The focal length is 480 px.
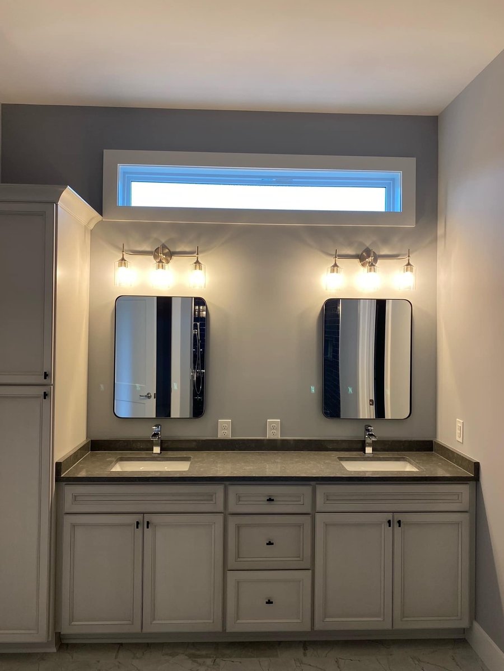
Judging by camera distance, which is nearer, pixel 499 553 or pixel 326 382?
pixel 499 553

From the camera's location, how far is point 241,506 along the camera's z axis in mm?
2385

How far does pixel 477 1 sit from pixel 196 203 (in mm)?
1687

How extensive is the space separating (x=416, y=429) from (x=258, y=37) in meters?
2.29

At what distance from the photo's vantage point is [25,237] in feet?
7.57

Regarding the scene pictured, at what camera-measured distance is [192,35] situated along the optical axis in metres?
2.16

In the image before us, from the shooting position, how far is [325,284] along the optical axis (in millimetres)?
2898

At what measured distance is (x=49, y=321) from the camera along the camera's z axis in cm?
230

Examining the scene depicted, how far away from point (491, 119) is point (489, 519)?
1.94m

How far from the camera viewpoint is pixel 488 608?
7.56 feet

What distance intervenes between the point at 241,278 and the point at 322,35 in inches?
51.7

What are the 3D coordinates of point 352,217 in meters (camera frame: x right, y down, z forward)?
(0.61, -0.72, 2.88)

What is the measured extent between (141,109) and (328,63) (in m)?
1.15

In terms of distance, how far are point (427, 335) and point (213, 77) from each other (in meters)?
1.92

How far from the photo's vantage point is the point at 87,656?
2311 mm

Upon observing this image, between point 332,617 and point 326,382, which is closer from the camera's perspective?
point 332,617

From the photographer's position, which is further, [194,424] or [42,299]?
[194,424]

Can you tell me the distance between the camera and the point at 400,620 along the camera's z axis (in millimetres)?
2391

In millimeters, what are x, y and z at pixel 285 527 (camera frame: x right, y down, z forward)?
(168, 969, 2395)

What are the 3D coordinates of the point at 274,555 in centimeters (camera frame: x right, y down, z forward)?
(11, 110, 238)

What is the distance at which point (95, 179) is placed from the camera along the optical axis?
9.35 feet
